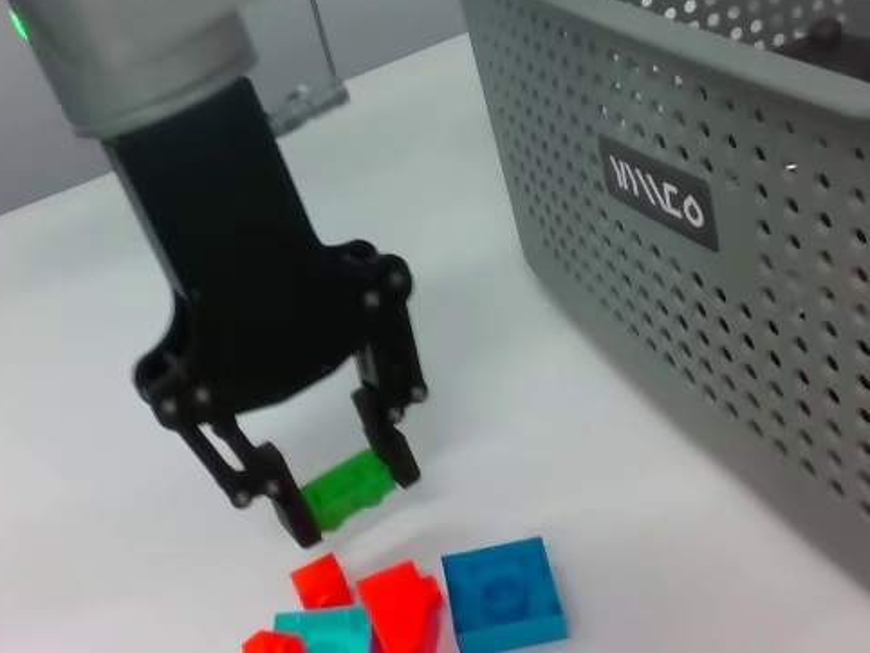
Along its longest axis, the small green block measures 2.7cm.
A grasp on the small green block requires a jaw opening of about 1.6cm.
